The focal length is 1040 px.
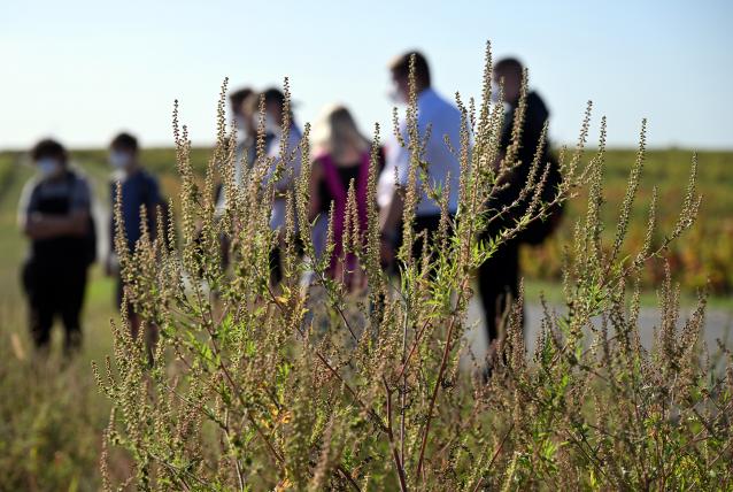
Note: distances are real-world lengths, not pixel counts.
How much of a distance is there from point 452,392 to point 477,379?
1.39 ft

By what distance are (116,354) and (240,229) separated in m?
0.44

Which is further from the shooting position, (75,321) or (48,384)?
(75,321)

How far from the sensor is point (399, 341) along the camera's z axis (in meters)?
2.36

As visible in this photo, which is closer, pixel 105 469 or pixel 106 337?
pixel 105 469

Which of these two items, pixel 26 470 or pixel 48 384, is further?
pixel 48 384

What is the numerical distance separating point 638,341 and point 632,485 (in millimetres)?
348

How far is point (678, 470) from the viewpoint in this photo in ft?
7.82

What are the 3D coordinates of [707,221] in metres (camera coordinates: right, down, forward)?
(7.63, -0.55, 23.31)

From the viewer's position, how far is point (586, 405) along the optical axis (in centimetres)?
345

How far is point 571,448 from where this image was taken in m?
2.35

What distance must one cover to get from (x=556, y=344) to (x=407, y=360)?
33 cm

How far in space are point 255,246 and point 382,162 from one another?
4.27 meters

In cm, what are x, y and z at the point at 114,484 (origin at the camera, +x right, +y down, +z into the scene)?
(-126, 119, 520)

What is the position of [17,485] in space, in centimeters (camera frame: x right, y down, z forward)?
(-181, 124, 539)

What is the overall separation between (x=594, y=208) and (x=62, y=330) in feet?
24.6

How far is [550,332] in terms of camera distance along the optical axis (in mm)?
2270

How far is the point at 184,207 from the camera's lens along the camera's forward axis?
230 cm

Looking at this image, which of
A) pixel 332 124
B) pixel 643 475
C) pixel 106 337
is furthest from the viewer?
pixel 106 337

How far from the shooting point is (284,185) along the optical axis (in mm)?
6016

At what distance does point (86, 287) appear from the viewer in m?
8.97

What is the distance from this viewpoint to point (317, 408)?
7.86 ft

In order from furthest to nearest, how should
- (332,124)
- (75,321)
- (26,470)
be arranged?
(75,321), (332,124), (26,470)
